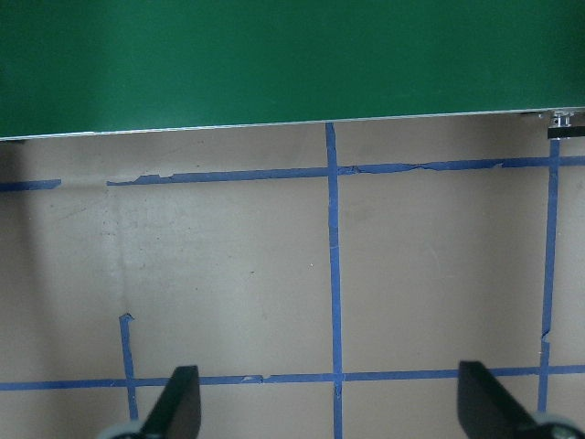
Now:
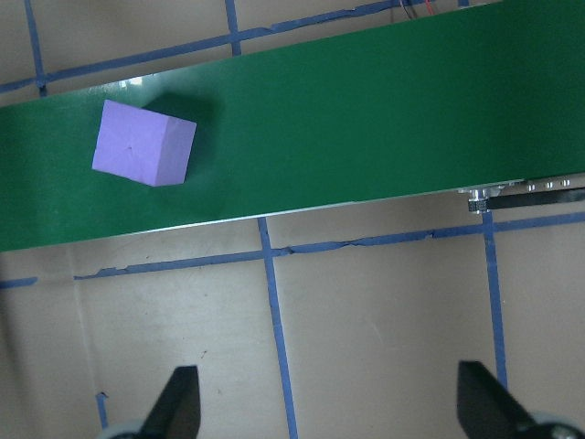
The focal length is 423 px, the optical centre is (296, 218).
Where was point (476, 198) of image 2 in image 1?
[558, 125]
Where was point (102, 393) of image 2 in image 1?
[128, 314]
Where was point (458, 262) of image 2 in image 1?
[522, 193]
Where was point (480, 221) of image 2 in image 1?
[547, 154]
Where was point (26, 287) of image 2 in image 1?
[48, 190]
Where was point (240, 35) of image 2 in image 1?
out of view
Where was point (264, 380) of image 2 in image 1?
[313, 305]
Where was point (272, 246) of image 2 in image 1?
[339, 163]
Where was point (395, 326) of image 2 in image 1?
[453, 253]
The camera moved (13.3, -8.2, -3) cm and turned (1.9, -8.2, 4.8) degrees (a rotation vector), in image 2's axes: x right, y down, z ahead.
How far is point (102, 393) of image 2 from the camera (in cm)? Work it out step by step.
In image 1: (128, 314)
Lens distortion: small
Corrected for the turn = (128, 314) rotated by (-1.9, 8.2, -4.8) degrees = (202, 335)
Disparity in x = 202 − 102 = 100 px
Pixels from centre = 202 − 296 = -94 px
Depth = (focal length × move right − pixels from centre × move ahead) ÷ disparity = (423 × 13.3 − (-94) × (-3)) ÷ 100 = (5625.9 − 282) ÷ 100 = 5343.9 ÷ 100 = 53.4 cm
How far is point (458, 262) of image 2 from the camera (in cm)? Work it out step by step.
In image 1: (522, 193)
Lens distortion: small
Corrected for the turn = (522, 193) rotated by (-1.9, 8.2, -4.8) degrees = (603, 182)
Disparity in x = 603 − 458 = 145 px
Pixels from centre = 603 − 296 = 307 px
Depth = (focal length × move right − pixels from centre × move ahead) ÷ disparity = (423 × 13.3 − 307 × (-3)) ÷ 145 = (5625.9 − (-921)) ÷ 145 = 6546.9 ÷ 145 = 45.2 cm
